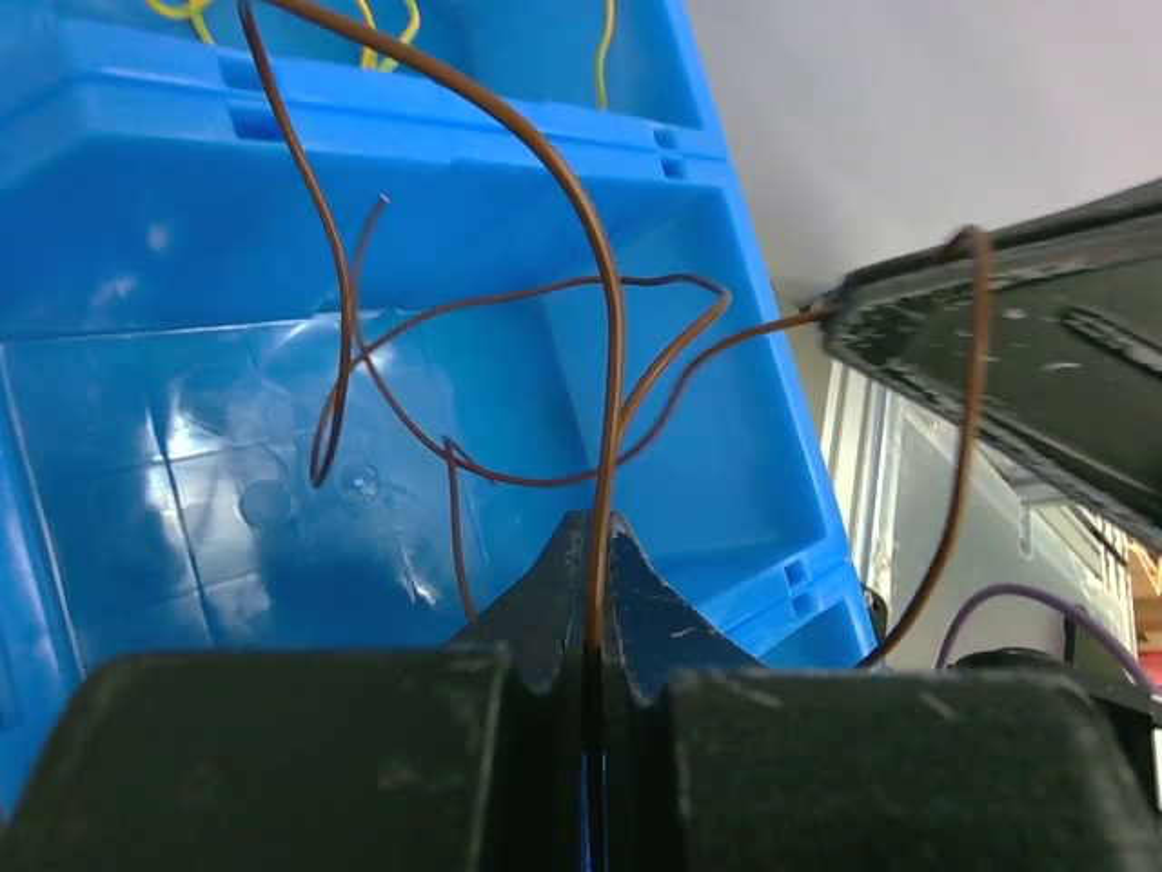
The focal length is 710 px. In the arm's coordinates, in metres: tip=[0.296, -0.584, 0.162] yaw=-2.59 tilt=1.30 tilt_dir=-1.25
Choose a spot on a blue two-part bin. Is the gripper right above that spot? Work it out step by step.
Blue two-part bin: at (171, 331)
Spot straight below the gripper: (358, 594)
Gap right in the picture ≈ -0.074 m
Gap up in the picture ≈ 0.077 m
Picture right, in the arm's axes = (cos(yaw), sin(yaw)) = (cos(-2.59), sin(-2.59)) = (-0.852, -0.524)
Picture up, in the arm's axes = (-sin(yaw), cos(yaw)) = (0.524, -0.852)
Move = gap right · picture right + gap up · picture up = -0.074 · (-0.852, -0.524) + 0.077 · (0.524, -0.852) = (0.103, -0.027) m
Target = tip + move = (0.296, -0.584) + (0.103, -0.027) = (0.399, -0.611) m
Distance to move = √(0.103² + (-0.027)²) = 0.106 m
Lined up (within 0.02 m)? 0.106 ≥ 0.02, so no
